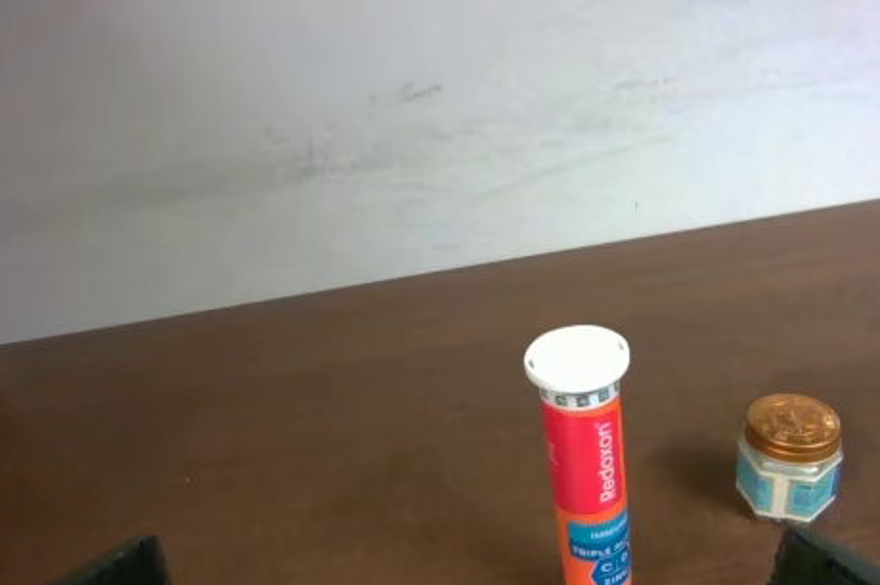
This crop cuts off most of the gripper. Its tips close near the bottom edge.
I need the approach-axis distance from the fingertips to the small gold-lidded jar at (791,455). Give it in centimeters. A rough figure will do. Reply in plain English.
The small gold-lidded jar at (791,455) lies ahead of the gripper tips, along the gripper axis, by 15 cm.
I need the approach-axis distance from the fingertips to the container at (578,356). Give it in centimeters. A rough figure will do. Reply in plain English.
The container at (578,356) lies ahead of the gripper tips, along the gripper axis, by 11 cm.
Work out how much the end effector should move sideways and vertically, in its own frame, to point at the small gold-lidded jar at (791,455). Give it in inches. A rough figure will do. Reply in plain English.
The alignment correction needed for the small gold-lidded jar at (791,455) in gripper coordinates is 5 in right and 4 in down.
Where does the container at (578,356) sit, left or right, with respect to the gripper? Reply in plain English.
To bring the tool in line with the container at (578,356), nudge it right.
